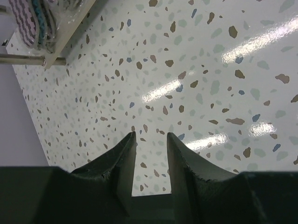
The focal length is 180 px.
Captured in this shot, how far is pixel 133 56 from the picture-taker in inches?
16.64

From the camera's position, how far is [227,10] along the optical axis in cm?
30.2

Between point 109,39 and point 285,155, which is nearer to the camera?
point 285,155

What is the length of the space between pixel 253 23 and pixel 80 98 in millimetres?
478

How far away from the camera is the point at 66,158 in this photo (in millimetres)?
672

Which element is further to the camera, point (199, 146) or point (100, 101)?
point (100, 101)

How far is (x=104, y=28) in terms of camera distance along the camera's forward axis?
1.491 feet

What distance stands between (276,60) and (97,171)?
315 millimetres

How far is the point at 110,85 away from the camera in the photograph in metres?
0.48

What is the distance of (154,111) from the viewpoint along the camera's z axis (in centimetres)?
42.1

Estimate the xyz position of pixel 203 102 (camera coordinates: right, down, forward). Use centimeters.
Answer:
(9.8, -2.4, 35.4)

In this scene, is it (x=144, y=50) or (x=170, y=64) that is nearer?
(x=170, y=64)

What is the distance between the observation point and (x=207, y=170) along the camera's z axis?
0.07 metres

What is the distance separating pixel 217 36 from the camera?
12.52 inches

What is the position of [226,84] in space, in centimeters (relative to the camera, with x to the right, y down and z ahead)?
(13.1, -5.4, 32.5)

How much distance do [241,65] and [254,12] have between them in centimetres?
8.1

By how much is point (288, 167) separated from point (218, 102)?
15.5cm
